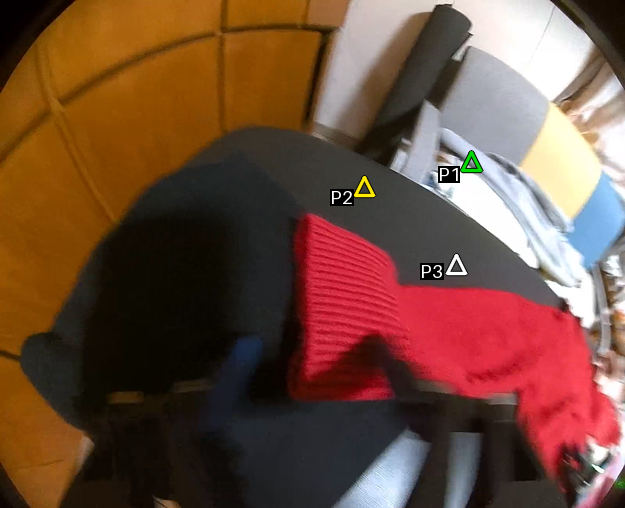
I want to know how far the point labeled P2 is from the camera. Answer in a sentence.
The camera depth at the point labeled P2 is 13.1 inches.
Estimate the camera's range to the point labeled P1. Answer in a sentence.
The camera depth at the point labeled P1 is 22.4 inches.
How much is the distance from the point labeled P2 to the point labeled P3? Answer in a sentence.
The segment joining the point labeled P2 and the point labeled P3 has a length of 7.0 inches.
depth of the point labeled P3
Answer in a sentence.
From the viewpoint of this photo, the point labeled P3 is 11.7 inches away.
